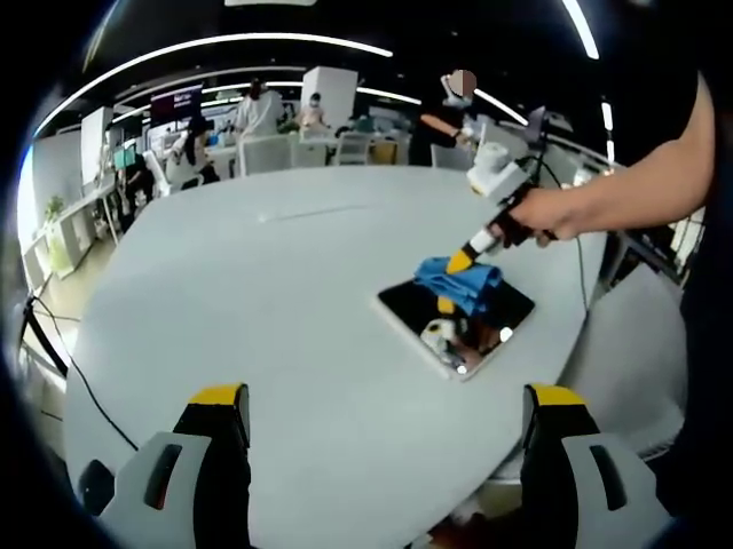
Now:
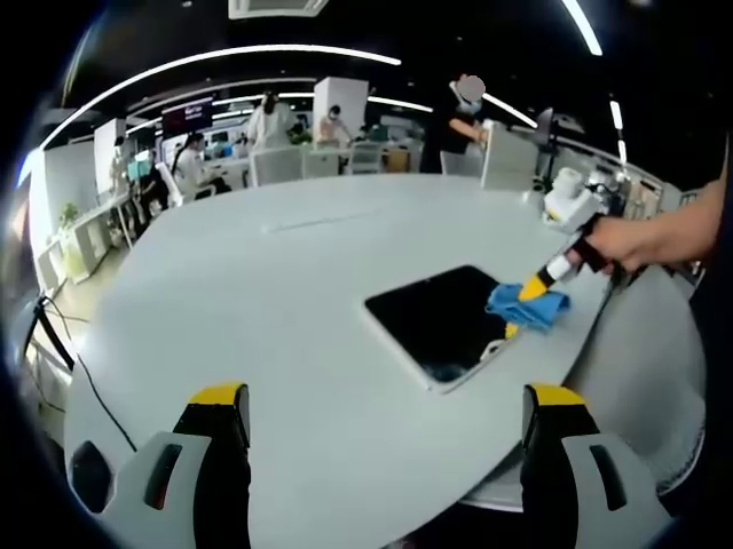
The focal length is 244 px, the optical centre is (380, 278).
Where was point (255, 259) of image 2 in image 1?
[255, 249]
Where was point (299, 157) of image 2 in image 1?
[287, 146]
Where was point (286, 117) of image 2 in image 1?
[275, 106]
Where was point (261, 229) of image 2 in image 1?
[257, 219]
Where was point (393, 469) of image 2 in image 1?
[423, 457]
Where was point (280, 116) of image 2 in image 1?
[268, 104]
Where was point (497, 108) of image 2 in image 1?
[488, 103]
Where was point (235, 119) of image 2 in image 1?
[222, 107]
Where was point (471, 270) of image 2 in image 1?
hidden
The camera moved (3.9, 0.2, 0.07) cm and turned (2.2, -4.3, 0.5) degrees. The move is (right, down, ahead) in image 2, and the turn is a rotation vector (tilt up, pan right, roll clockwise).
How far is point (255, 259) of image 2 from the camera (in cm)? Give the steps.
Match in image 1: (255, 249)
Lens distortion: too large to triangulate
Estimated depth: about 41.4 cm
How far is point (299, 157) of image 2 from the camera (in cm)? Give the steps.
Match in image 1: (287, 146)
Lens distortion: too large to triangulate
Estimated depth: about 163.9 cm
